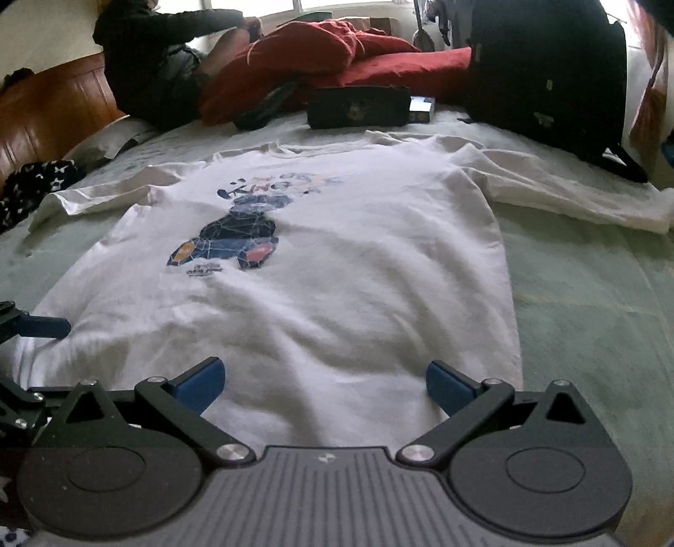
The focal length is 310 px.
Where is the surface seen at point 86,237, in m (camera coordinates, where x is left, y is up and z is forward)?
(0.332, 0.072, 0.342)

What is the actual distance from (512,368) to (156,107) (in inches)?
52.68

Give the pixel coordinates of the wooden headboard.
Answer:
[46, 114]

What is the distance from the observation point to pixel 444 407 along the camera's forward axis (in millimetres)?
114

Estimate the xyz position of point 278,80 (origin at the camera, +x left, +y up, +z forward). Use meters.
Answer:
(0.130, 0.585, 0.734)

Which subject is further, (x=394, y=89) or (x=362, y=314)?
(x=394, y=89)

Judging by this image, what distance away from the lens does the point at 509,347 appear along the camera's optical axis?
0.143 metres

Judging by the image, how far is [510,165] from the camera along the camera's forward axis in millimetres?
280

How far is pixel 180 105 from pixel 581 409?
4.296 ft

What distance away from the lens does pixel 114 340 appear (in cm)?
18.2

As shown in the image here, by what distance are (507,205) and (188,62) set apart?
1.287m

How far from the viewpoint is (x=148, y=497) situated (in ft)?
0.120

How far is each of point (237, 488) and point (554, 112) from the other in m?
0.655

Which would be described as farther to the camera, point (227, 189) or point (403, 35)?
point (403, 35)

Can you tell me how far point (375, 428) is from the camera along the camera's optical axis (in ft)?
0.433

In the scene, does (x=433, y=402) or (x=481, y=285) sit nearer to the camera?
(x=433, y=402)

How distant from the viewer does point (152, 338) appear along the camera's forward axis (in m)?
0.178

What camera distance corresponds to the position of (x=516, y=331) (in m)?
0.148
